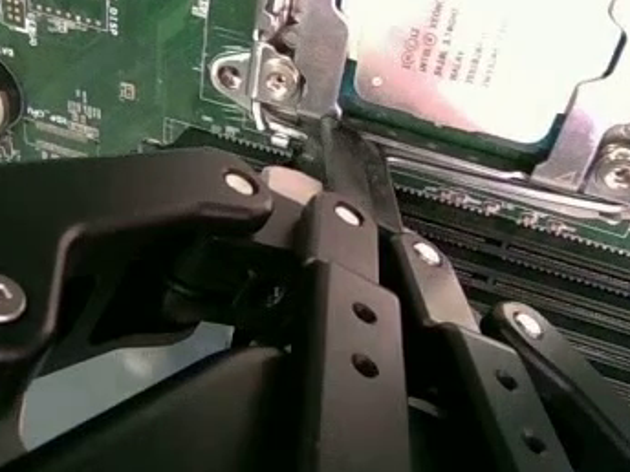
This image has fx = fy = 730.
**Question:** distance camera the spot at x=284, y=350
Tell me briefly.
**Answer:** The camera is separated from the spot at x=284, y=350 by 9.5 cm.

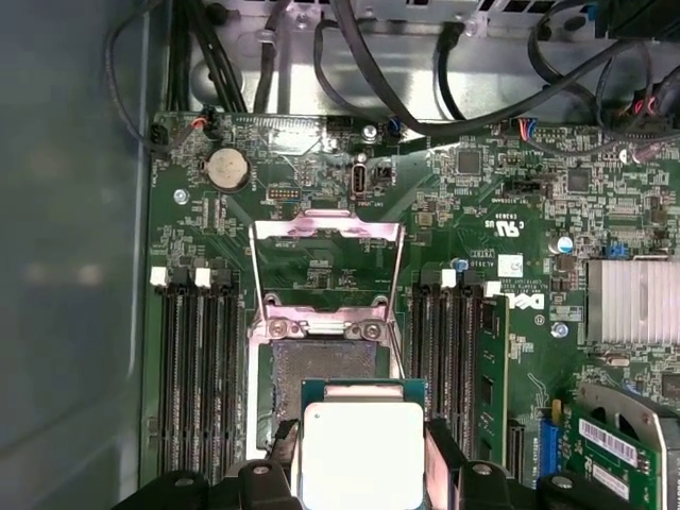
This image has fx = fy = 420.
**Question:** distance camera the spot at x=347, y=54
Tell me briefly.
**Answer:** The camera is separated from the spot at x=347, y=54 by 23.2 cm.

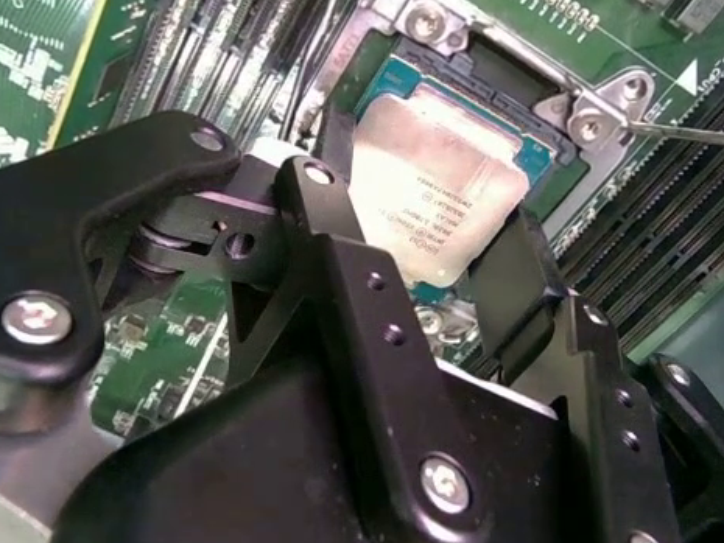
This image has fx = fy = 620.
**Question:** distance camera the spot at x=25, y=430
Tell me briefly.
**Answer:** The camera is separated from the spot at x=25, y=430 by 6.4 cm.

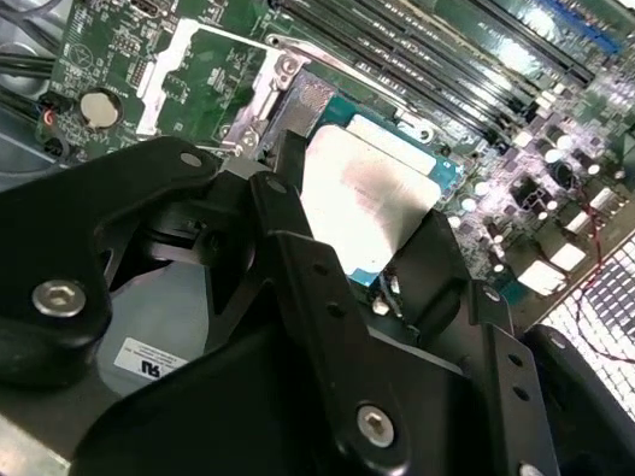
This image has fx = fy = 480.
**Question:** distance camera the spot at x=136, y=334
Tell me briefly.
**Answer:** The camera is separated from the spot at x=136, y=334 by 21.6 cm.

